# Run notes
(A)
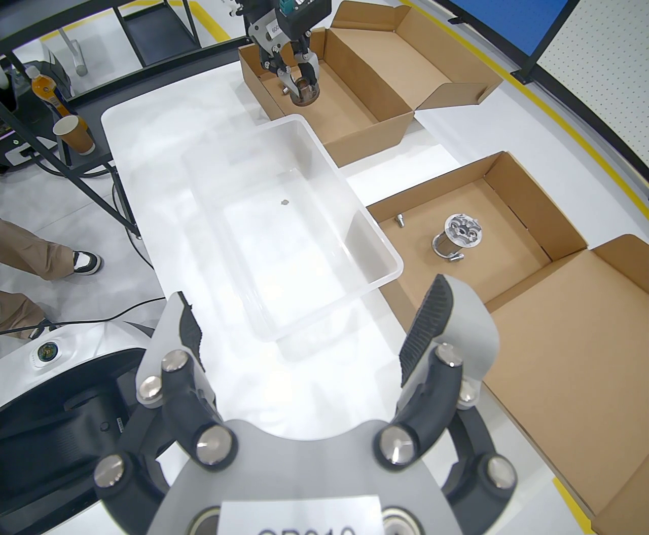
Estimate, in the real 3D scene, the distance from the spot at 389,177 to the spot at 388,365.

Approx. 33.0 cm

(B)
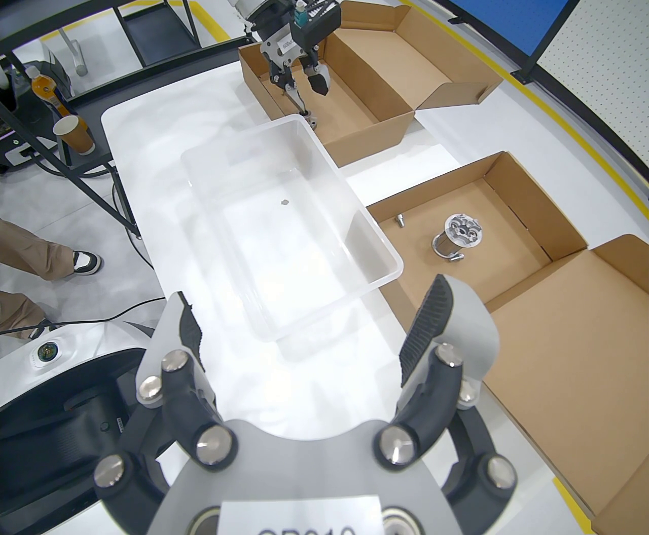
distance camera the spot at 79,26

Approx. 150.6 cm

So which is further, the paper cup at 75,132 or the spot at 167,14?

The spot at 167,14

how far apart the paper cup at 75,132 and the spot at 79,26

Approx. 199.9 cm

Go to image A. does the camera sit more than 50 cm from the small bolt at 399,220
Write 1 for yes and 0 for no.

0

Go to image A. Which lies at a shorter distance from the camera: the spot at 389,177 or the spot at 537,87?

The spot at 389,177

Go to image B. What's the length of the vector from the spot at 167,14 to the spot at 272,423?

Approx. 232.1 cm

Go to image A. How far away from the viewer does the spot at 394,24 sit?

Approx. 55.3 cm

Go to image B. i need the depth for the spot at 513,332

Approx. 28.8 cm

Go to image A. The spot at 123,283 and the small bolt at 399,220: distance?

Approx. 102.6 cm

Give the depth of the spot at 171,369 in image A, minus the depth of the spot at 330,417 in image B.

-24.4 cm

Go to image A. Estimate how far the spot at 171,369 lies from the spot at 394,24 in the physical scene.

Approx. 83.0 cm

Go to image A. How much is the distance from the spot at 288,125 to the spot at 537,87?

Approx. 230.4 cm

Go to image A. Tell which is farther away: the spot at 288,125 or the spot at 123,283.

The spot at 123,283

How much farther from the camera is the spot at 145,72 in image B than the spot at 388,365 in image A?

42.2 cm

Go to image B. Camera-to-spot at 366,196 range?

Approx. 43.5 cm

